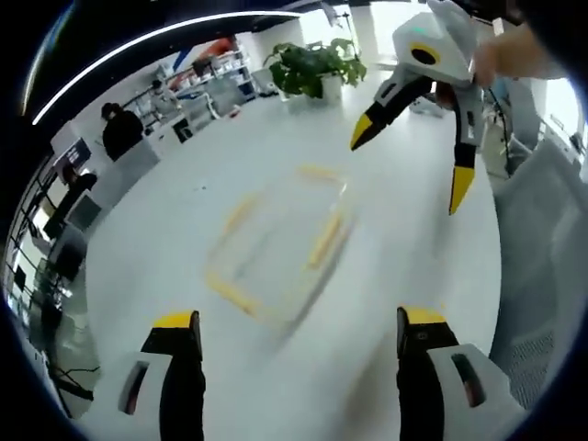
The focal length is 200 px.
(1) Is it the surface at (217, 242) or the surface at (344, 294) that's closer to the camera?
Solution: the surface at (344, 294)
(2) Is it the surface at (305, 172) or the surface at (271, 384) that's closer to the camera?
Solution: the surface at (271, 384)
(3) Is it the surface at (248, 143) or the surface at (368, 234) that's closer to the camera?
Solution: the surface at (368, 234)
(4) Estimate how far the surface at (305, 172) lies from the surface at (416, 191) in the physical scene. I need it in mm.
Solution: 207 mm
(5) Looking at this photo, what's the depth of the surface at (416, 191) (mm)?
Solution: 276 mm
